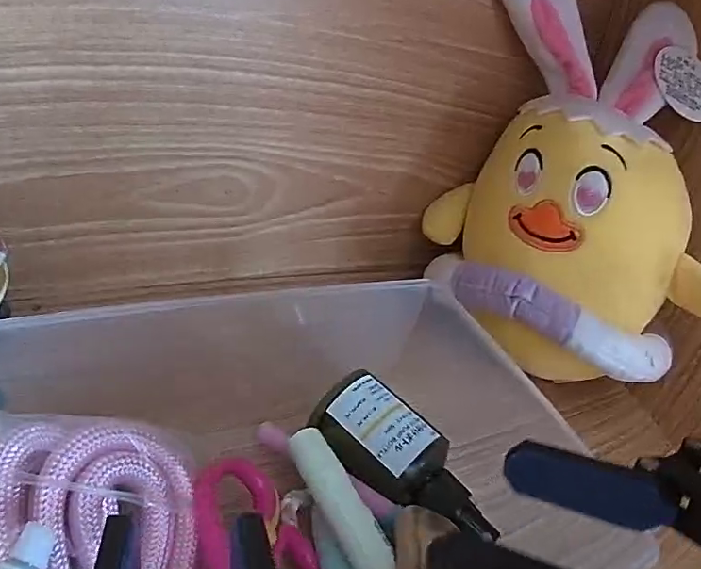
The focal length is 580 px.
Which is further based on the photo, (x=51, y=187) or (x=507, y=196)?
(x=507, y=196)

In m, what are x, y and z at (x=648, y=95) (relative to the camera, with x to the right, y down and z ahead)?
(0.205, -0.130, 0.337)

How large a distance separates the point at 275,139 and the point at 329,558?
0.227 metres

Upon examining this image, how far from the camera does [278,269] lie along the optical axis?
1.242 ft

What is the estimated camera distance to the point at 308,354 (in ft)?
0.832

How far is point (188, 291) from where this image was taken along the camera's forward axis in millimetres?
345

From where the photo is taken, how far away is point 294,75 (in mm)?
307

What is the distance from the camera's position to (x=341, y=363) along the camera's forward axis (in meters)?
0.270

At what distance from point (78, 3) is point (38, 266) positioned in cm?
14.3

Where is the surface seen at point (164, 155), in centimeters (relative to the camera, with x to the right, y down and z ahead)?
(-9.4, -7.0, 29.1)

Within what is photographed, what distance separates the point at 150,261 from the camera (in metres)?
0.318

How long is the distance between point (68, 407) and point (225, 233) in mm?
165

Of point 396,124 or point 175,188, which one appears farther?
point 396,124

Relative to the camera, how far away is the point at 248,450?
0.808 ft

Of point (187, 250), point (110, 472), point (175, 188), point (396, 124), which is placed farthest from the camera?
point (396, 124)

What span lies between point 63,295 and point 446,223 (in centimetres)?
25.6

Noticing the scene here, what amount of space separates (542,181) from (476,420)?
0.156 m

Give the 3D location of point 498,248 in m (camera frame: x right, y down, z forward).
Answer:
(0.091, -0.024, 0.347)

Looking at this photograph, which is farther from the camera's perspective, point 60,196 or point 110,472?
point 60,196

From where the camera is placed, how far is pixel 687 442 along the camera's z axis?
17.9 cm

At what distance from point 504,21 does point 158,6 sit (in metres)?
0.229

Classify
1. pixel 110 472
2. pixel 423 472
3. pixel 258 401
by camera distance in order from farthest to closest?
pixel 258 401 > pixel 423 472 > pixel 110 472

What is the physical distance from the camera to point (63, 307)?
0.298m
